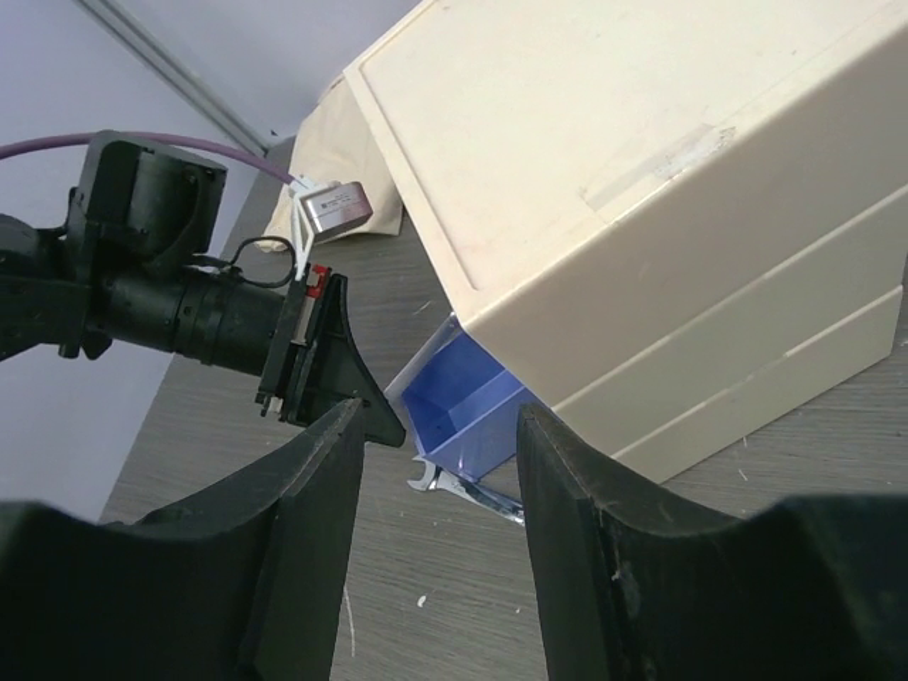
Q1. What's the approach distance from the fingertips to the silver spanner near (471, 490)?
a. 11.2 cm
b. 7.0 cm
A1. a.

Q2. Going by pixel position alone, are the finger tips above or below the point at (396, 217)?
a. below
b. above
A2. a.

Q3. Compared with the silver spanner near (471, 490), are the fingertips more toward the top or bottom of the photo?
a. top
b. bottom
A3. a.

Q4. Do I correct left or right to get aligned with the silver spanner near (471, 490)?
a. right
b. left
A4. a.

